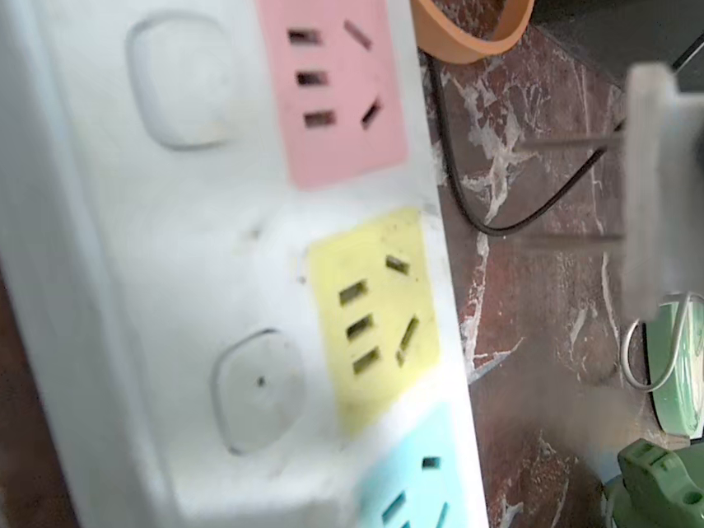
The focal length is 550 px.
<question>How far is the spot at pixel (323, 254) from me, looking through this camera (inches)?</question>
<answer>approx. 3.8 inches</answer>
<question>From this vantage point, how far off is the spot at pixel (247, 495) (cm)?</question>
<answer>approx. 8.4 centimetres</answer>
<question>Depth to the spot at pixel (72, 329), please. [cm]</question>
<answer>approx. 7.3 centimetres</answer>
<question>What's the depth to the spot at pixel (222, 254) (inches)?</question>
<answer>approx. 3.2 inches</answer>
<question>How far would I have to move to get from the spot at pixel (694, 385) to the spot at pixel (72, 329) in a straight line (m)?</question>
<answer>approx. 0.494 metres</answer>
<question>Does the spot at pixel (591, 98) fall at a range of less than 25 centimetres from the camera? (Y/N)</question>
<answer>N</answer>
